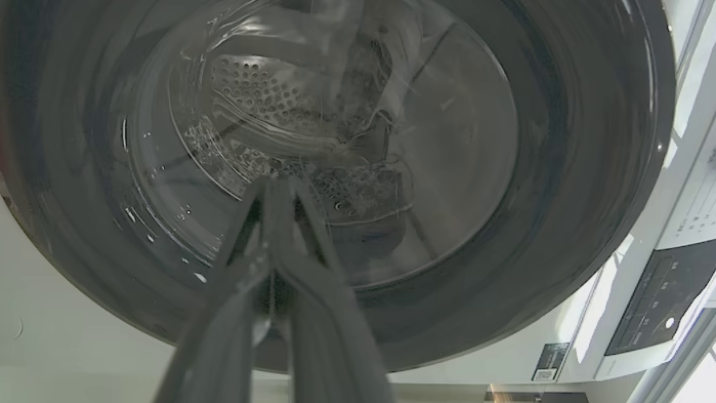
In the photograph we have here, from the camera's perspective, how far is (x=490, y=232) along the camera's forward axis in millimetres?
421

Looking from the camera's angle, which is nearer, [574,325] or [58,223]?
[58,223]

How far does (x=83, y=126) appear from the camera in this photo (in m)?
0.333

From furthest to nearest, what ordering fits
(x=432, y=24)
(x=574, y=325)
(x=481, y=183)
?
(x=574, y=325), (x=481, y=183), (x=432, y=24)

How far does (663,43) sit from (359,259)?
287 mm

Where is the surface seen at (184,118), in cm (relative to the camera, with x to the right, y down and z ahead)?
(-13.7, -6.6, 38.2)

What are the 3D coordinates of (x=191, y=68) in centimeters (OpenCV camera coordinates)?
(-12.1, -9.8, 34.9)

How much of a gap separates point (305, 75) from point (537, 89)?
16.0 cm

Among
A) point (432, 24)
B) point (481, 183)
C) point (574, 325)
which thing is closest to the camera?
point (432, 24)

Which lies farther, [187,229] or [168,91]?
[187,229]

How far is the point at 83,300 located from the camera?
1.506ft

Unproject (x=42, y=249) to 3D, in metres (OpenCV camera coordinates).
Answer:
(-0.259, 0.041, 0.378)

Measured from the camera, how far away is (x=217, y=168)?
0.432m

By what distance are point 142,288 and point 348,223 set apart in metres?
0.199

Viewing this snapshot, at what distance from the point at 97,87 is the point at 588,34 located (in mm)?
312

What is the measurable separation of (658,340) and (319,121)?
1.477 ft

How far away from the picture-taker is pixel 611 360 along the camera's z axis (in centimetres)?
60.5

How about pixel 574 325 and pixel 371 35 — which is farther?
pixel 574 325

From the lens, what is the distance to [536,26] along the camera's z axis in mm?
309

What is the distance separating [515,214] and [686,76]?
0.147 m

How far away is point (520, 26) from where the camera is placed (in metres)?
0.310

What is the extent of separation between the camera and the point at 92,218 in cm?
37.9

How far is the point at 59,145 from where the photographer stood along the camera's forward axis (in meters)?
0.332
